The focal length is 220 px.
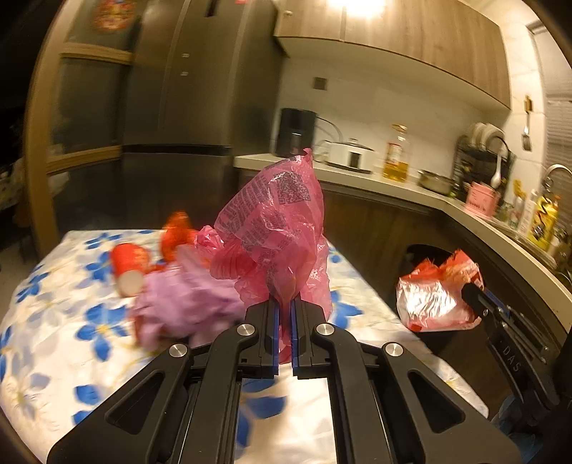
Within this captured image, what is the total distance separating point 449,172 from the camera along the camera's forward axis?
3.984 feet

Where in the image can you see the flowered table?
[54, 321]

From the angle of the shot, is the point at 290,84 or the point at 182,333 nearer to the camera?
the point at 182,333

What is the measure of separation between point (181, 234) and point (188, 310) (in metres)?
0.173

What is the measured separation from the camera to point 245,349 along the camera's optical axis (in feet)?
0.239

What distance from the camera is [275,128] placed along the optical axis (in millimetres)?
1413

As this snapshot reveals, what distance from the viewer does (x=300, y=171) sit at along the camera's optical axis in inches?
4.62

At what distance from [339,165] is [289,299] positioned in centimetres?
111.4

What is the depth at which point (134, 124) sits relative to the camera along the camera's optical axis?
0.863m

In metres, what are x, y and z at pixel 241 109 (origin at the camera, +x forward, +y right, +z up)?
(0.866, -0.193, 0.559)

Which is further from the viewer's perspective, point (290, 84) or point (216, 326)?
point (290, 84)

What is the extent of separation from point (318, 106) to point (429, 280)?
4.619 feet

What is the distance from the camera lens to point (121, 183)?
39.94 inches

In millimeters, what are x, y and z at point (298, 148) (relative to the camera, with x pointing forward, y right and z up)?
(1152, 77, 470)

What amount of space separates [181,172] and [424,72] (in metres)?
1.470

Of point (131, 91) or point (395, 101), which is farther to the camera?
point (395, 101)

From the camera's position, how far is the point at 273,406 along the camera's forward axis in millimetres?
184

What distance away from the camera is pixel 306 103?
1282mm
